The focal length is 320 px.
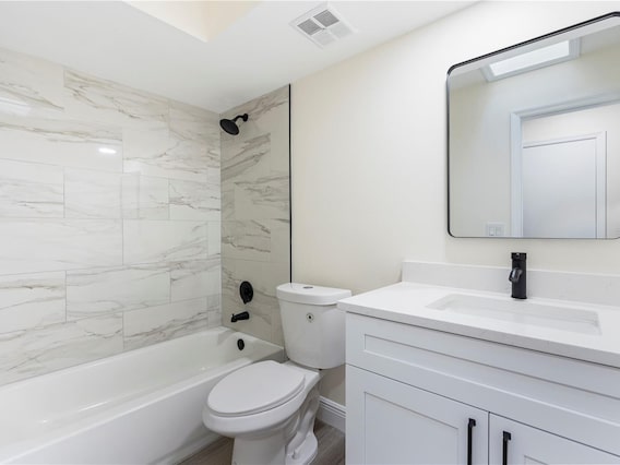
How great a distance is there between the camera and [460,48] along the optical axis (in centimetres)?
144

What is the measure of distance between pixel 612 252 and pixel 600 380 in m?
0.61

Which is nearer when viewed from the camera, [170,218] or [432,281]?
[432,281]

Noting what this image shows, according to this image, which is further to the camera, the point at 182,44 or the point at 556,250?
the point at 182,44

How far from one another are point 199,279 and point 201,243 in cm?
28

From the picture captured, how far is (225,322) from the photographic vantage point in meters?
2.63

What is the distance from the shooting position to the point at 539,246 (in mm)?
1260

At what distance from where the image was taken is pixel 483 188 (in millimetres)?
1383

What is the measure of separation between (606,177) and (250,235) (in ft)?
6.44

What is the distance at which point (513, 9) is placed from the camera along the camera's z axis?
4.29 feet

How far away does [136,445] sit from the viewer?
1.44 m

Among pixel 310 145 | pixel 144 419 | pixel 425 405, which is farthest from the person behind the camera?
pixel 310 145

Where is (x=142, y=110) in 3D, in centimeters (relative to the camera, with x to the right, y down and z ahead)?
(-115, -84, 217)

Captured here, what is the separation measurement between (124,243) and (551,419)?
227 centimetres

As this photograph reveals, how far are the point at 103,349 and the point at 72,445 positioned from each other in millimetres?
830

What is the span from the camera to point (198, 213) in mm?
2486

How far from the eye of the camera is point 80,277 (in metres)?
1.90

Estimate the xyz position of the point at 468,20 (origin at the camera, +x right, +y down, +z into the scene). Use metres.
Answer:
(0.70, -0.94, 1.42)

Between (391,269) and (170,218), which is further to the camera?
(170,218)

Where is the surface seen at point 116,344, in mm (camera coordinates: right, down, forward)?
(-1258, 726, 2051)

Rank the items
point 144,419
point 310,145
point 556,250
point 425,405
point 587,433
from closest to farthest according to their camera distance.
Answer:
point 587,433
point 425,405
point 556,250
point 144,419
point 310,145

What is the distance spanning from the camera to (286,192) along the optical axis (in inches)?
84.8

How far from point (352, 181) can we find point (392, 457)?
1281 mm
